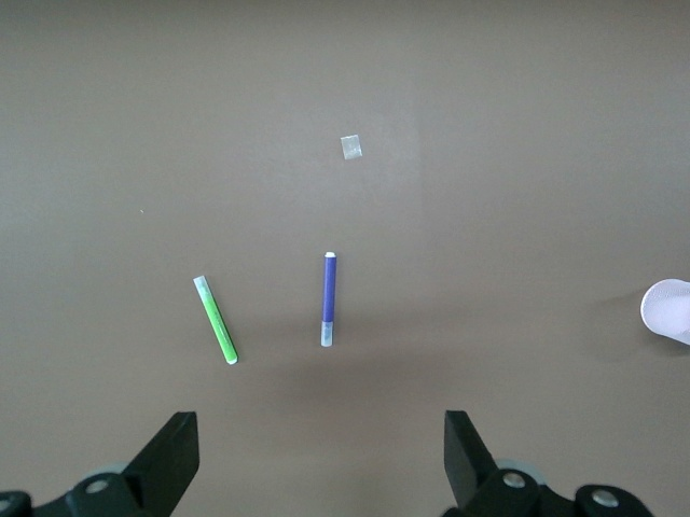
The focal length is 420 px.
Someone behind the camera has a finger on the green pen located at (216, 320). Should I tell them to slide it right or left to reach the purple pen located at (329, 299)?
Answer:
Right
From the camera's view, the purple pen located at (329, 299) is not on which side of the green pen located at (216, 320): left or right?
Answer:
Left
